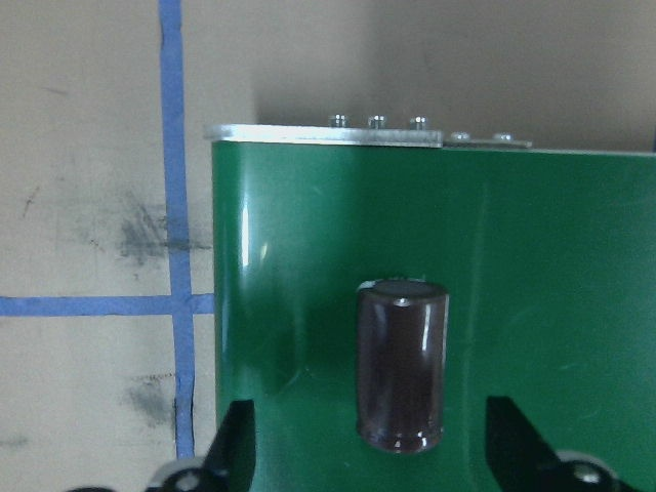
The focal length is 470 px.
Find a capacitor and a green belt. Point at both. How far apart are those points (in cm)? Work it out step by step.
Capacitor: at (402, 366), depth: about 16.5 cm
Green belt: at (552, 267), depth: about 17.8 cm
Difference in the image plane: about 6.8 cm
Depth difference = 17.8 - 16.5 = 1.3 cm
Distance = sqrt(difference in the image plane^2 + depth difference^2) = sqrt(6.8^2 + 1.3^2) = 6.9 cm
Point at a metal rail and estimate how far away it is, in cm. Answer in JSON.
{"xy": [337, 132], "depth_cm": 16.3}
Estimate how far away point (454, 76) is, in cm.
22.9
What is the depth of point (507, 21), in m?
0.226
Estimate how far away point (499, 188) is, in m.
0.171
